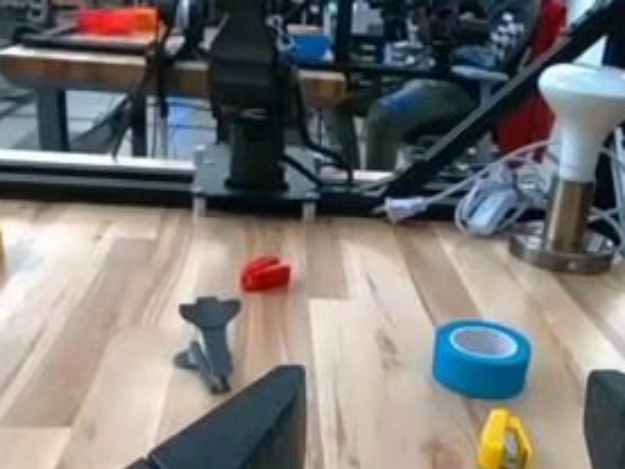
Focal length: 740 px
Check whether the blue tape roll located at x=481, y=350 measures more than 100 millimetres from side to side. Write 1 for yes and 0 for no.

0

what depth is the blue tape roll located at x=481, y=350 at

475 millimetres

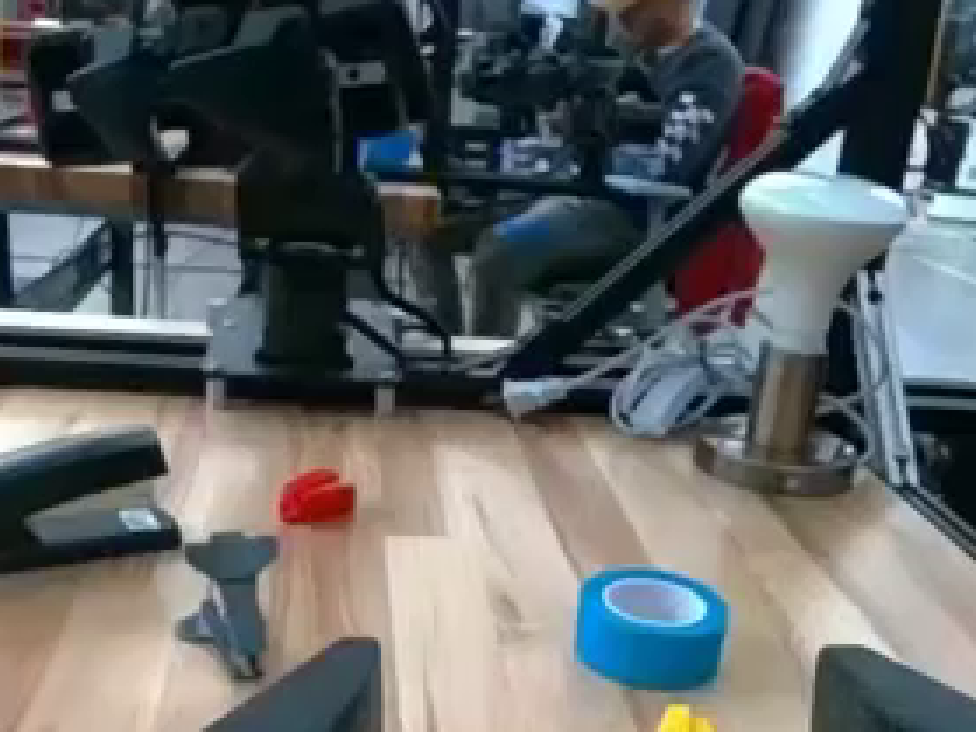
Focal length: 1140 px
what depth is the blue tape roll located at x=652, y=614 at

475 millimetres

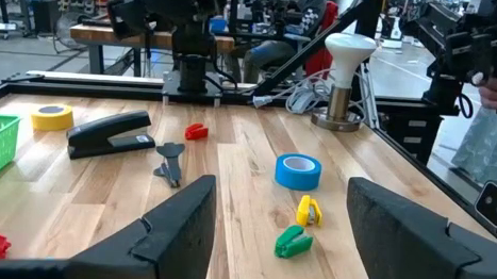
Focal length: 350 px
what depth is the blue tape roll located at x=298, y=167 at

475 millimetres

